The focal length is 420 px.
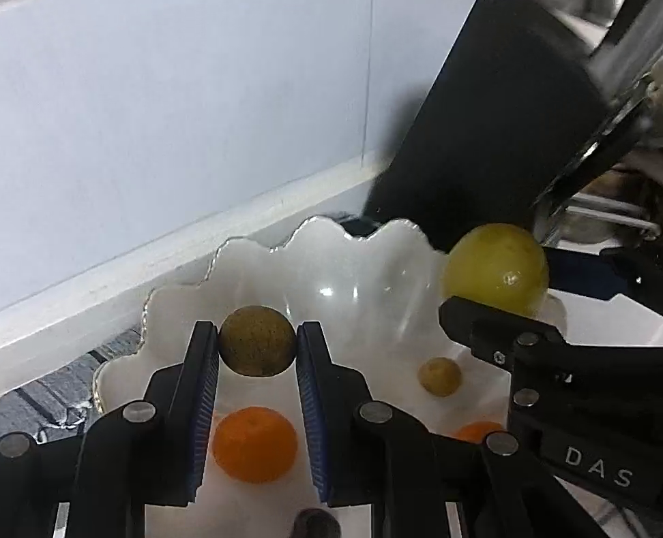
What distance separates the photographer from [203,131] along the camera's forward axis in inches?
10.19

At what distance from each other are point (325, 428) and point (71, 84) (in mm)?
215

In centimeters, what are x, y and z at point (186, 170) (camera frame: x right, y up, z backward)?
(-9.8, 6.7, -26.8)

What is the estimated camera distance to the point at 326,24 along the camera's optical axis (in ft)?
0.890

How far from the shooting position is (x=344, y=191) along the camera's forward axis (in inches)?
14.66

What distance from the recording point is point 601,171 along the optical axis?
0.215m

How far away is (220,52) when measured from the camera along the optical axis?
0.231m

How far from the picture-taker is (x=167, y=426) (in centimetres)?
7.2

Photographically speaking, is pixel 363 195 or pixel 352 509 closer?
pixel 352 509

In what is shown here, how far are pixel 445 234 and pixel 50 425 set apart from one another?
32.3 cm

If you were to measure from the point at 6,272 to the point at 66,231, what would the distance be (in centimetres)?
5.1

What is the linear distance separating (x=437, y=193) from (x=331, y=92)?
0.379 ft

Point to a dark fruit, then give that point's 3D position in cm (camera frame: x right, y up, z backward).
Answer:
(314,532), at (-0.2, -13.5, -18.4)

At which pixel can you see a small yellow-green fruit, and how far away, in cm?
(440, 376), 26.1 cm

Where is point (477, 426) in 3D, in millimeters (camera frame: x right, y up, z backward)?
(86, -91, -221)

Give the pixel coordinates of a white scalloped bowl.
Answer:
[330, 255]

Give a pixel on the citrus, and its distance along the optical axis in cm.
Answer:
[497, 269], 15.5 cm

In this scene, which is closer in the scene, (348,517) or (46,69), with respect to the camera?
(46,69)

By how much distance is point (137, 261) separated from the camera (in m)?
0.278

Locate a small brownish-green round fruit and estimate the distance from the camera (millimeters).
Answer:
[258,342], 114 millimeters

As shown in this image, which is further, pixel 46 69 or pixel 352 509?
pixel 352 509

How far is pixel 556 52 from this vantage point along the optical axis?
0.187 m
